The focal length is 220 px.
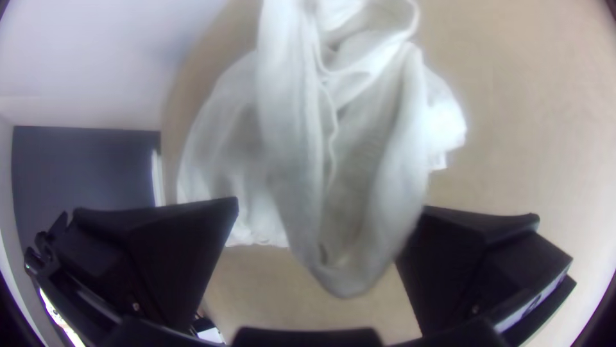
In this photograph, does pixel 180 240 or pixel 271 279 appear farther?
pixel 271 279

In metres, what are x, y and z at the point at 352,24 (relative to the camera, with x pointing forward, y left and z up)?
(0.127, -0.029, 0.081)

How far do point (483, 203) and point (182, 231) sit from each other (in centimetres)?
13.9

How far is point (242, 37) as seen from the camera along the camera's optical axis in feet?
0.842

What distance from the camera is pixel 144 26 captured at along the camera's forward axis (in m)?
0.401

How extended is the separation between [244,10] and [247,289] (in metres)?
0.387

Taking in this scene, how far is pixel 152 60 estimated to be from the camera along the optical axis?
55.8 cm

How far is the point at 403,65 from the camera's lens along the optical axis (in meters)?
0.105

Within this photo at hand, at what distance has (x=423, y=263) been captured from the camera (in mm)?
66

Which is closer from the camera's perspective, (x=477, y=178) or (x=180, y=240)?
(x=180, y=240)

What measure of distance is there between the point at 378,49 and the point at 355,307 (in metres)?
0.182

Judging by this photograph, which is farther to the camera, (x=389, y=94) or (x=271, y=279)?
(x=271, y=279)

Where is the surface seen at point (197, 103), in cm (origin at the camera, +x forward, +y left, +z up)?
(35.7, 19.9, 8.0)

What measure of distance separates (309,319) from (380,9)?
0.272m

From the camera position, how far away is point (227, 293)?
0.956 ft

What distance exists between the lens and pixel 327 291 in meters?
0.156

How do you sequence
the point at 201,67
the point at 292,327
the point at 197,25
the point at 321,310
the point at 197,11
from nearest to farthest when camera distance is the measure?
the point at 321,310 → the point at 292,327 → the point at 201,67 → the point at 197,11 → the point at 197,25

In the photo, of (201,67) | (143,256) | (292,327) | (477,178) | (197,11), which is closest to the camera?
(143,256)

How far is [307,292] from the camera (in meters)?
0.171

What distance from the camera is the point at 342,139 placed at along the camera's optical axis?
12.0 centimetres

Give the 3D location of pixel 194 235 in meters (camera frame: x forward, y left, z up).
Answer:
(0.070, 0.043, -0.033)

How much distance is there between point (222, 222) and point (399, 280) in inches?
4.58

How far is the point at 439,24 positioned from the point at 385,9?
4.1 centimetres
